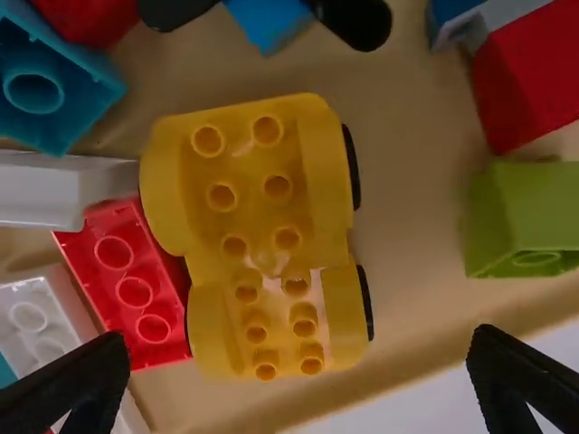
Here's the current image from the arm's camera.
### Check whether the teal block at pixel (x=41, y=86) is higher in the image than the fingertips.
yes

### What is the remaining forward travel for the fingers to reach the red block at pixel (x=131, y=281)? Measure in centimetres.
3.3 centimetres

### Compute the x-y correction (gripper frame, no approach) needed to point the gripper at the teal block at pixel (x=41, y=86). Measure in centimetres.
left by 7.2 centimetres, up by 6.3 centimetres

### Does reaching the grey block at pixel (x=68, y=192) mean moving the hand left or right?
left

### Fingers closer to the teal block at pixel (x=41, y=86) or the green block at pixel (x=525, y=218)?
the green block

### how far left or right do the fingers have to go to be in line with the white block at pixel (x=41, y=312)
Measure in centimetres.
left by 9.3 centimetres

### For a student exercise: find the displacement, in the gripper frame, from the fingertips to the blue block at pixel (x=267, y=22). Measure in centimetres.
left by 0.8 centimetres, up by 7.9 centimetres, forward by 3.4 centimetres

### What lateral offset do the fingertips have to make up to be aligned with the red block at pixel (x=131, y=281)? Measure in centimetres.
left by 6.0 centimetres

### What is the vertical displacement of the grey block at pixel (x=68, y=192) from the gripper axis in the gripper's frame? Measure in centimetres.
up by 4.1 centimetres

